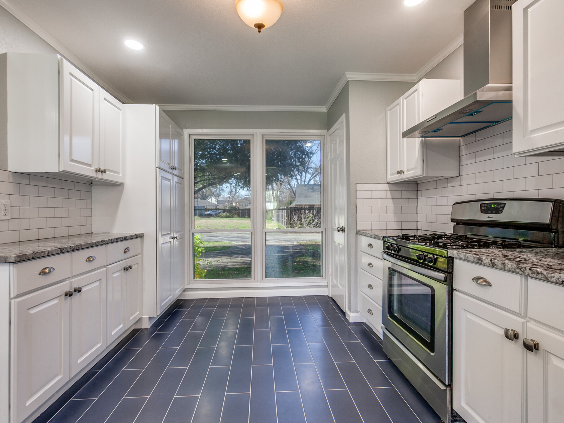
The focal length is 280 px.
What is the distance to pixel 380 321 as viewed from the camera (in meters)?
2.33

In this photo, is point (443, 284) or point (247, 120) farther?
point (247, 120)

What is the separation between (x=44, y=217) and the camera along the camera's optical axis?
2.15m

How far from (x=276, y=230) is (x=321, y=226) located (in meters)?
0.63

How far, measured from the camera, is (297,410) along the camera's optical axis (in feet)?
5.16

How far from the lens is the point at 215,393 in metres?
1.72

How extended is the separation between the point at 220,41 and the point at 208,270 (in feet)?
9.02

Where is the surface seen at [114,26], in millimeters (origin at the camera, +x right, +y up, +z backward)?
(-1272, 1409, -2112)

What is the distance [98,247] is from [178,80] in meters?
1.94

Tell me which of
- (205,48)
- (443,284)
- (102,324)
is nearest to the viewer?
(443,284)

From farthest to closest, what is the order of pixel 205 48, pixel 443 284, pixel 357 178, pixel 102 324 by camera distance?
pixel 357 178 → pixel 205 48 → pixel 102 324 → pixel 443 284

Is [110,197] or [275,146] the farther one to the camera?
[275,146]

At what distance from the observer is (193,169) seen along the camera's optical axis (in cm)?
377

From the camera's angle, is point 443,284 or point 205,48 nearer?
point 443,284

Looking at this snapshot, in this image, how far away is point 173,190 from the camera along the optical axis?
3.25 meters

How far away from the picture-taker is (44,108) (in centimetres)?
186

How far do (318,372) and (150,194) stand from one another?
2180mm

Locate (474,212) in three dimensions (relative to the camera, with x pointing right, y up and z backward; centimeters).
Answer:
(144, 0, -207)

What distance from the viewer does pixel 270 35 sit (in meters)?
2.22

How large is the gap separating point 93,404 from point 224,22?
2674mm

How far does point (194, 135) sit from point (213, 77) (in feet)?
3.41

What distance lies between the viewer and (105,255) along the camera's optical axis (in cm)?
210

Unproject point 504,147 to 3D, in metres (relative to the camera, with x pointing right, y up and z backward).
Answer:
(1.54, 0.44, -1.91)
